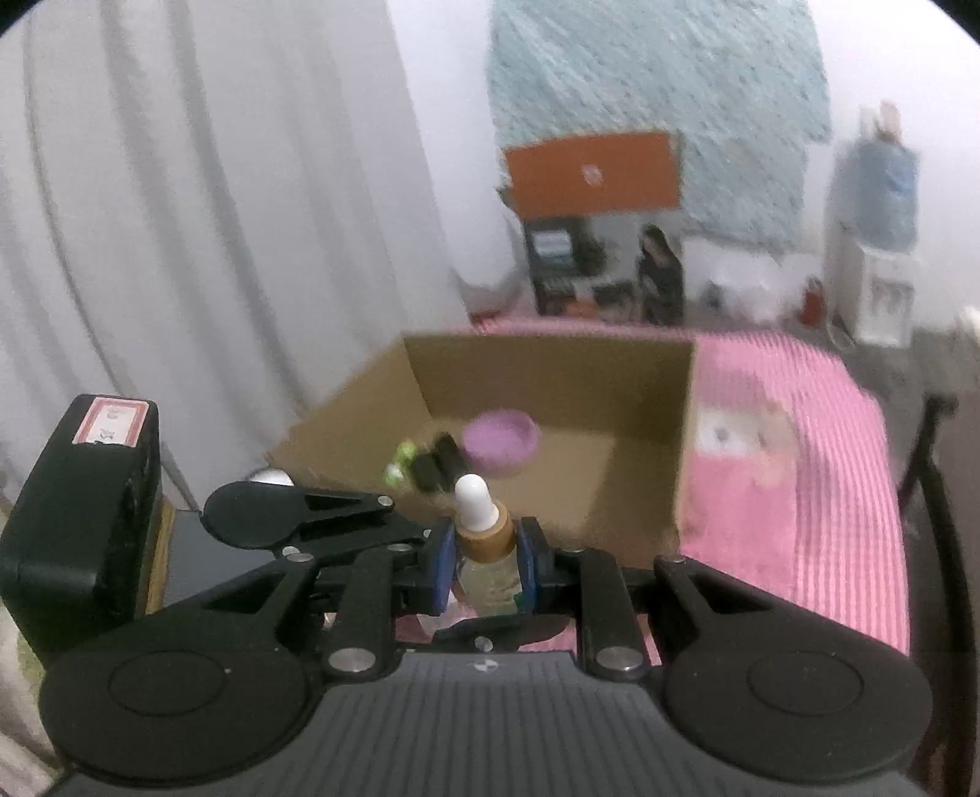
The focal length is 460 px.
the purple bowl range from camera (cm) = 46.9
far object the cardboard box at (x=607, y=402) vs the bottle at (x=484, y=530) = cardboard box
the purple bowl grip opening (cm) = 7.7
